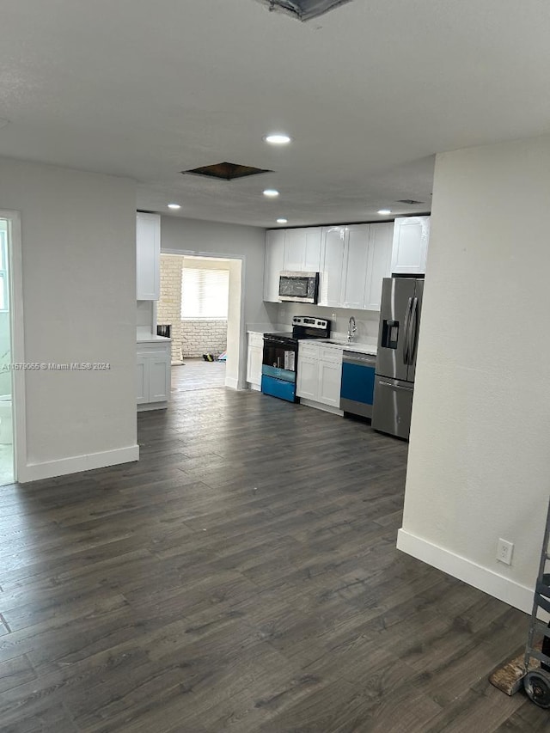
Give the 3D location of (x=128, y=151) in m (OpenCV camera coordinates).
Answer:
(-0.94, -1.37, 3.41)

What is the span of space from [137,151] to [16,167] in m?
1.13

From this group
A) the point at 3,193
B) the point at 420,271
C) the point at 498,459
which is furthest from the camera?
the point at 420,271

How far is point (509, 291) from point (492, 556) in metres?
1.48

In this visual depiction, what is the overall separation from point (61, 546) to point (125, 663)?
3.92ft

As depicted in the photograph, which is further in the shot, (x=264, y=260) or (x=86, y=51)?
(x=264, y=260)

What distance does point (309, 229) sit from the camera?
7570 mm

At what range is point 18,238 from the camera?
3.97 metres

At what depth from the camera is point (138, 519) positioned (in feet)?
12.3

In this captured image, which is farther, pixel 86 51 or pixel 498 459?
pixel 498 459

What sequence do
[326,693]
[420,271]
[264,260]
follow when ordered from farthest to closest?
[264,260] > [420,271] > [326,693]

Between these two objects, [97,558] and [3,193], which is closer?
[97,558]

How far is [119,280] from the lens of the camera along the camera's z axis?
4.55 meters

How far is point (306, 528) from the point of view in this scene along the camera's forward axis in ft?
12.3

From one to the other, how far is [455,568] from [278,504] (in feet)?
4.60

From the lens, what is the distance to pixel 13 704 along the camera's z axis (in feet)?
6.93

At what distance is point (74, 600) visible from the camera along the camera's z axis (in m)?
2.79

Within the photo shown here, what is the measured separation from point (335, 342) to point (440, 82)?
545cm

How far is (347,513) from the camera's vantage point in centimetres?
401

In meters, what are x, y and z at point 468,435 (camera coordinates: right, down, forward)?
(1.11, 0.39, 3.07)

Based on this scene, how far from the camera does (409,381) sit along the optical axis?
577 centimetres

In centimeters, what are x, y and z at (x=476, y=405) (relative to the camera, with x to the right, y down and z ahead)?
(114, 22, 302)

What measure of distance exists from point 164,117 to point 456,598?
9.78ft
